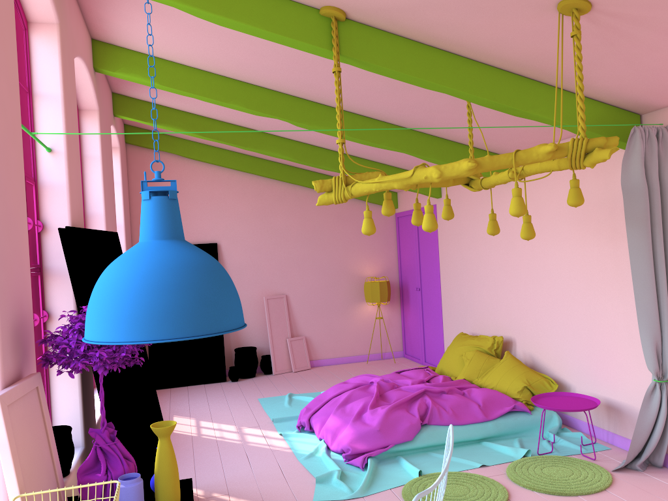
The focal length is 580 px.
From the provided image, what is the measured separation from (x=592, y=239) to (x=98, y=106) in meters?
5.04

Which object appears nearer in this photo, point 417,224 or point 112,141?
point 417,224

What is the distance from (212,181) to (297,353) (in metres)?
3.17

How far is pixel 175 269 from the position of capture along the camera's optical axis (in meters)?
1.77

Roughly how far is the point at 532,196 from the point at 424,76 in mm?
2643

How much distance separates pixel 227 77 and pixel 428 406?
12.7ft

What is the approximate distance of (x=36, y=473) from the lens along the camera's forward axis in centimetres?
230

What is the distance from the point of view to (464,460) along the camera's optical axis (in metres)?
5.14

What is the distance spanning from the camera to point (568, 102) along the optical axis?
4.64 meters

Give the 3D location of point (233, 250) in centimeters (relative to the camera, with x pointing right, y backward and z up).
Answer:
(-167, -957, 11)

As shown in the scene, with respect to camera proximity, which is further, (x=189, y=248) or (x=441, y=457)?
(x=441, y=457)

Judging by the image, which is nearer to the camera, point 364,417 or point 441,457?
point 441,457

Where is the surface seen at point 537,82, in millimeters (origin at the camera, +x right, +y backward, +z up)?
(1605, -4569, 1379)

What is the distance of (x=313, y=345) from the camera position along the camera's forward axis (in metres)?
9.92

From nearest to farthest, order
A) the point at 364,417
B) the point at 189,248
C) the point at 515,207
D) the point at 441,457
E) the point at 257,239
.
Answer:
the point at 189,248, the point at 515,207, the point at 441,457, the point at 364,417, the point at 257,239

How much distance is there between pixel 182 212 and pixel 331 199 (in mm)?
5771

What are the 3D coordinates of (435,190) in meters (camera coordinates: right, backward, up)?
(1.49, -8.50, 0.98)

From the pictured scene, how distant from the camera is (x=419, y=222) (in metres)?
4.32

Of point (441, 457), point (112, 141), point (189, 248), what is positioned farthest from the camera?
point (112, 141)

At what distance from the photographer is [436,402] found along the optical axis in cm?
581

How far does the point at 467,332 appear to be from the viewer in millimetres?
7998

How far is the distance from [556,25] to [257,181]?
6.56 metres

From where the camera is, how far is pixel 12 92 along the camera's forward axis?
2.61m
